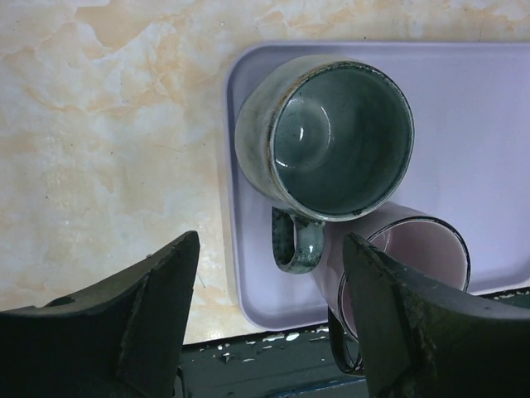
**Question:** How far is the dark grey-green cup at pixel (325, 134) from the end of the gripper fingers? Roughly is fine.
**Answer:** 5 in.

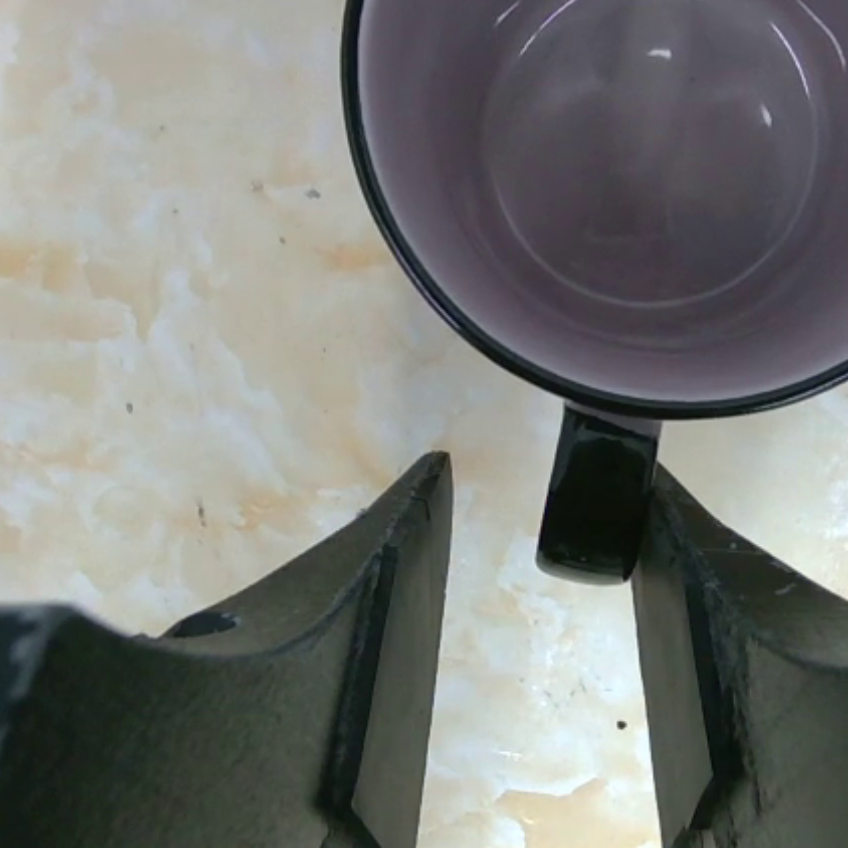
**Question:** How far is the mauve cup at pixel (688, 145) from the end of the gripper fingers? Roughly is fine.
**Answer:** 3 in.

